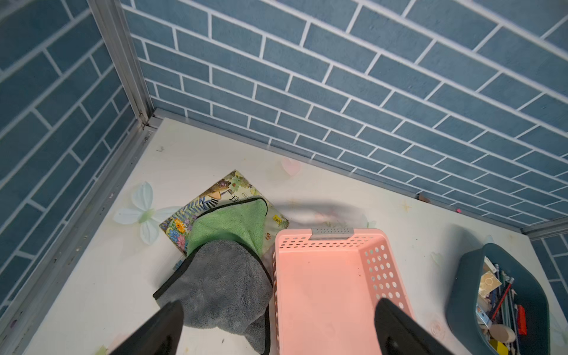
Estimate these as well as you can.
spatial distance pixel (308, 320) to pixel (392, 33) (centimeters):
45
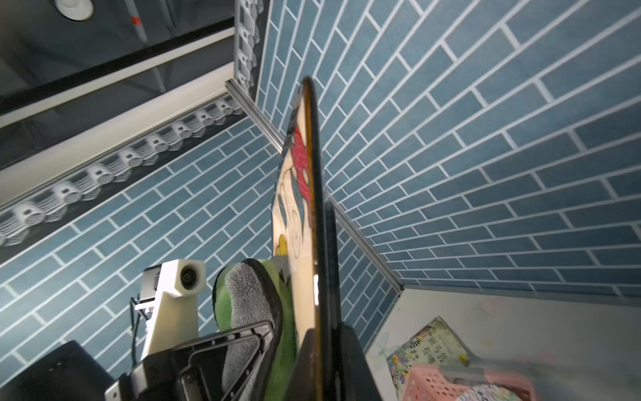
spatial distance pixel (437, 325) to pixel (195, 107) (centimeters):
94
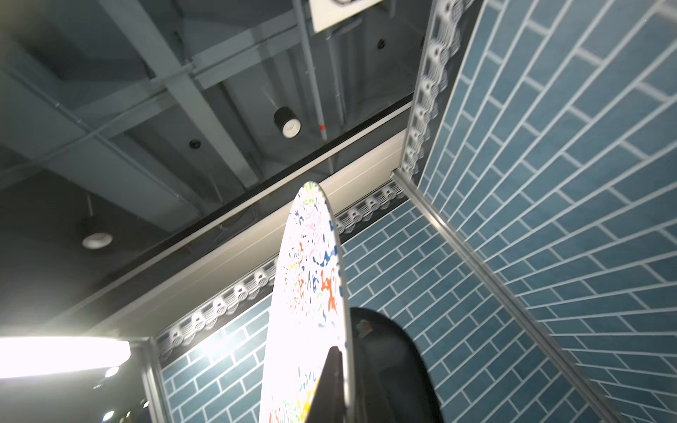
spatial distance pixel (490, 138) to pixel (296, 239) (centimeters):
51
